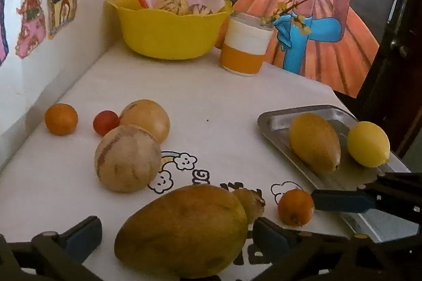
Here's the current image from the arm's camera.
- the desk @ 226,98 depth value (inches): 13
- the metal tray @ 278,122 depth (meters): 0.30
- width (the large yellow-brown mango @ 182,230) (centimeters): 7
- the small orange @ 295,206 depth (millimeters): 176
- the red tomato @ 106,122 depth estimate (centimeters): 22
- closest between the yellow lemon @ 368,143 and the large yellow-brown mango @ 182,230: large yellow-brown mango
